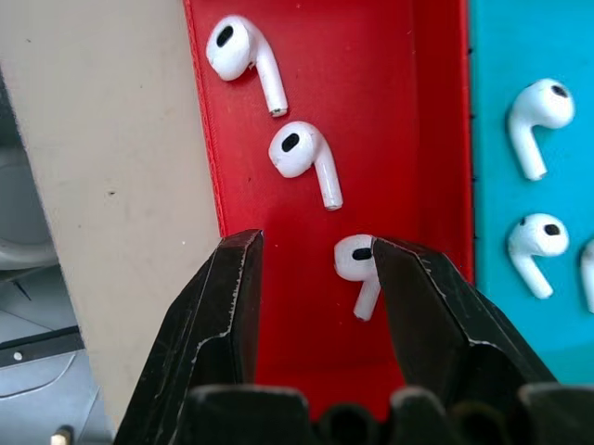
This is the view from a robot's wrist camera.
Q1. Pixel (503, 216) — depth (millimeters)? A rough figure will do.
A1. 125

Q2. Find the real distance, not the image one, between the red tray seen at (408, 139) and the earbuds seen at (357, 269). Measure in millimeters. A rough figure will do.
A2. 50

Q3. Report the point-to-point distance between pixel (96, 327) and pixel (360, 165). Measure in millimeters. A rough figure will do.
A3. 119

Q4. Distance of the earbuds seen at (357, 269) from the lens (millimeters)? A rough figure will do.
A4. 127

